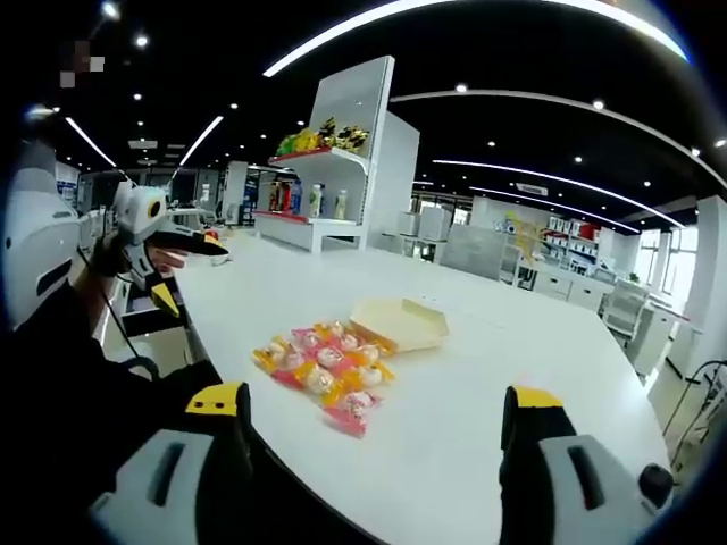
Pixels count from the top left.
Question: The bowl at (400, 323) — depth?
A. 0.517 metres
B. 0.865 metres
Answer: A. 0.517 metres

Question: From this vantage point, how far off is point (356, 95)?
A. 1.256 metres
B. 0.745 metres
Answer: A. 1.256 metres

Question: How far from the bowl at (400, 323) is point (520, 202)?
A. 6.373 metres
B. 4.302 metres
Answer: A. 6.373 metres

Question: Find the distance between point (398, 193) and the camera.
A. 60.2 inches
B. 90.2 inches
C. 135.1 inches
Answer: C. 135.1 inches

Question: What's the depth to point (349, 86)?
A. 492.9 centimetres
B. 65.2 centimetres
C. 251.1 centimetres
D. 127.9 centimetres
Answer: D. 127.9 centimetres

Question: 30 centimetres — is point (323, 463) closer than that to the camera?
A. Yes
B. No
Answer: A. Yes

